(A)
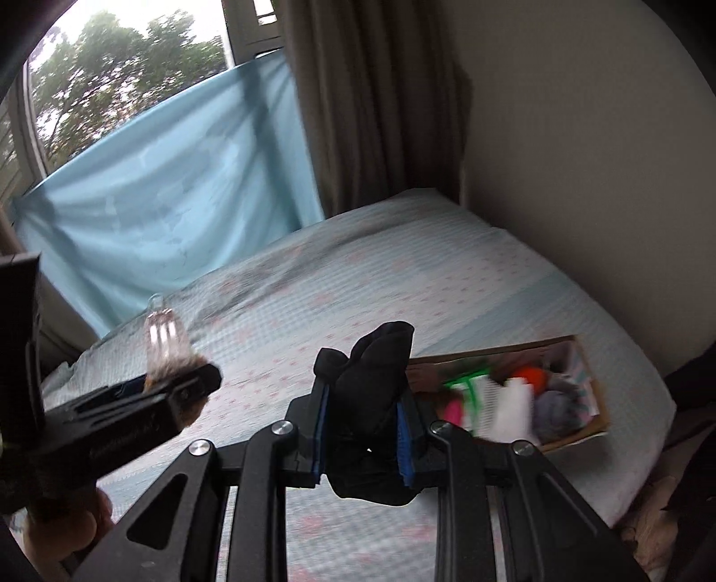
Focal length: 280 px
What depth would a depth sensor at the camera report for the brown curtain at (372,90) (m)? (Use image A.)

0.673

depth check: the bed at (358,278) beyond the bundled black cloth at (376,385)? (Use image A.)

Yep

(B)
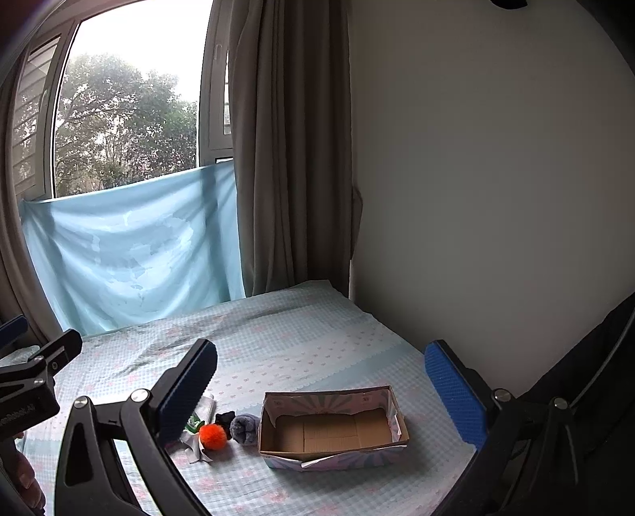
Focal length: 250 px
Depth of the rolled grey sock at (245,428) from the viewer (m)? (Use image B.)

0.459

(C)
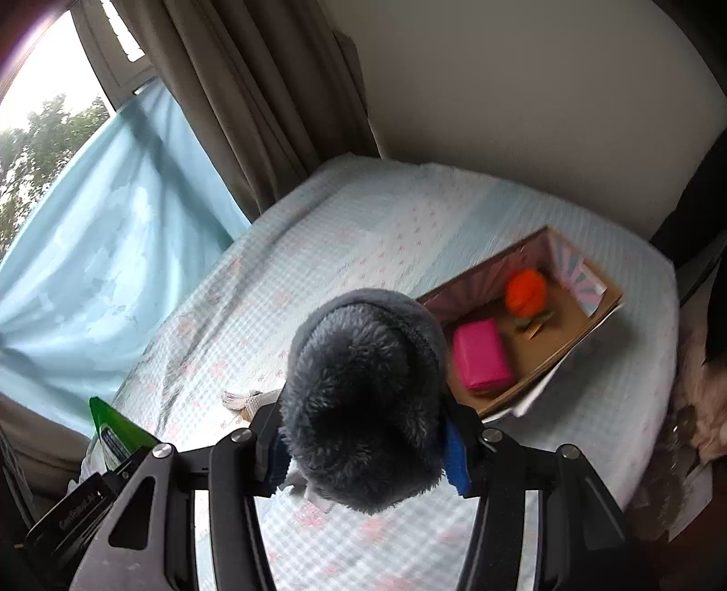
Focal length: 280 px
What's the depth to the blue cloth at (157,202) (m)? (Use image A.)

0.732

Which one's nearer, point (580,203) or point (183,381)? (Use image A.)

point (183,381)

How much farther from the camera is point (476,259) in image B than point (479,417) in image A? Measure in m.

0.349

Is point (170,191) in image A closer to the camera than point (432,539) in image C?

Nope

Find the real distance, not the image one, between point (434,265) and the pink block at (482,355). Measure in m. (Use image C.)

0.218

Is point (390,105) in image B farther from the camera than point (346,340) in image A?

Yep

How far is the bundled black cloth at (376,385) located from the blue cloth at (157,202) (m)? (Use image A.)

1.036

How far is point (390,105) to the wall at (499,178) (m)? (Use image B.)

0.538

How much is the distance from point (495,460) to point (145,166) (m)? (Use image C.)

1.030

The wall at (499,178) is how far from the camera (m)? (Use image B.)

0.535

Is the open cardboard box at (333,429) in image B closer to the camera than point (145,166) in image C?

Yep

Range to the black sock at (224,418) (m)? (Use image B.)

0.513

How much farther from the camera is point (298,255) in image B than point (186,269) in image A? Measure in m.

0.270

